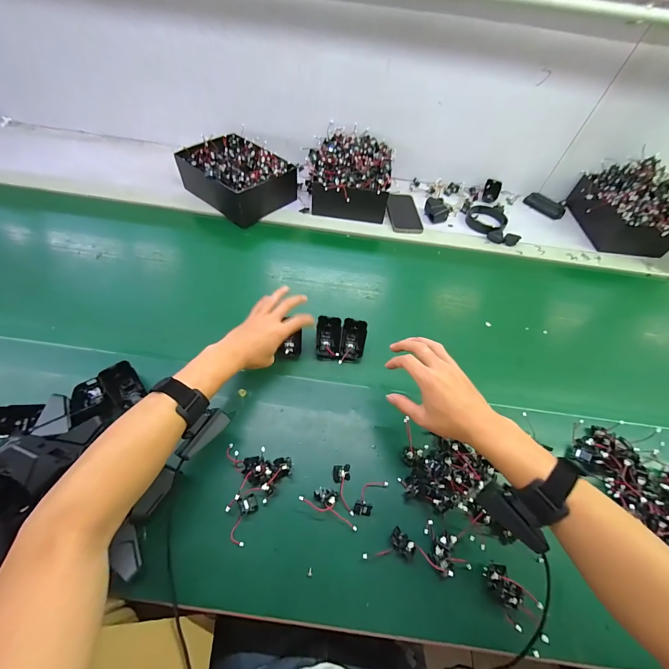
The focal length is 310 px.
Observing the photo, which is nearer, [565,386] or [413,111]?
[413,111]

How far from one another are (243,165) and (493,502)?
2.615ft

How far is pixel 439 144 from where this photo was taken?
86.1 centimetres

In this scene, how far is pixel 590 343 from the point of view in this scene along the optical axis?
1056mm

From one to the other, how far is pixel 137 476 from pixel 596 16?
111.9cm

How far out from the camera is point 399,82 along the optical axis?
794mm

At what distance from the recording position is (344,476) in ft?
1.393

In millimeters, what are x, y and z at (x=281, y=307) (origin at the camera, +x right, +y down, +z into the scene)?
(-84, -43, 490)

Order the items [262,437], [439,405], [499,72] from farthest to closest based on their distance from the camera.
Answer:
[499,72], [262,437], [439,405]

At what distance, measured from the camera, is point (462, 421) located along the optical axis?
0.335 m

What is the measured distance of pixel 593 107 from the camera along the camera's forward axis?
72.7cm

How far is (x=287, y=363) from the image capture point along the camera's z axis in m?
0.523

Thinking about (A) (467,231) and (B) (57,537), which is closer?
(B) (57,537)

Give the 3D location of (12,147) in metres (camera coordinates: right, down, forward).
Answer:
(-0.906, -0.525, 0.860)

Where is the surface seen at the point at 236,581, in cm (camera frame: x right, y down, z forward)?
(-11.7, 29.7, 36.8)

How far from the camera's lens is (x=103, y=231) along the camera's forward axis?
0.962 m

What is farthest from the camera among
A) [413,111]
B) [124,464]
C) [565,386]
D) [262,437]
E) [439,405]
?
[565,386]

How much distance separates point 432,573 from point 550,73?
3.350 ft

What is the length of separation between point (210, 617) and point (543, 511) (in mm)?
424

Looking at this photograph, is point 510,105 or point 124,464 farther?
point 510,105

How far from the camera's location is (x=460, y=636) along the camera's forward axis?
0.352m

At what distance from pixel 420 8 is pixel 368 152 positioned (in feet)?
1.026

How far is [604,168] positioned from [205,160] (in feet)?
3.384
